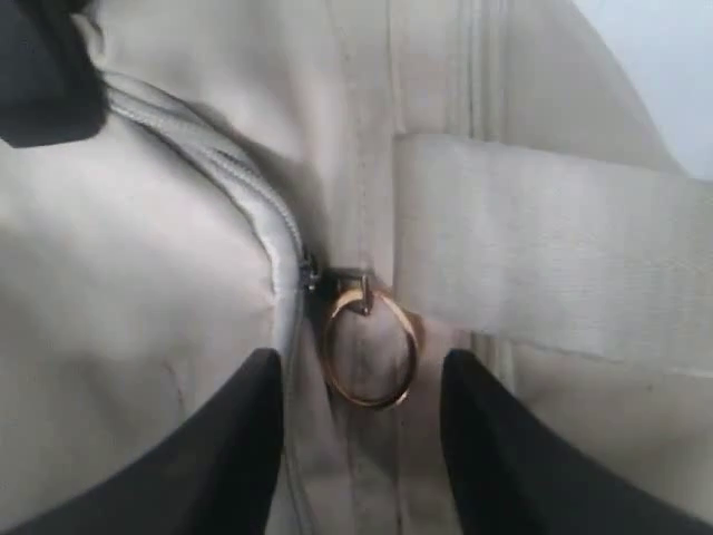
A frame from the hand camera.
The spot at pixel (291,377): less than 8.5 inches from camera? Yes.
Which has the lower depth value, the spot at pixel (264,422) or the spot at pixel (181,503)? The spot at pixel (181,503).
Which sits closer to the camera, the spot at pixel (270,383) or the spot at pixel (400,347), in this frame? The spot at pixel (270,383).
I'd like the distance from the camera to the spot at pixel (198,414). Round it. 3 inches.
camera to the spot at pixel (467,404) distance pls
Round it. 4 inches.
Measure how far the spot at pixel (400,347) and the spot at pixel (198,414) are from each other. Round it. 2 inches.
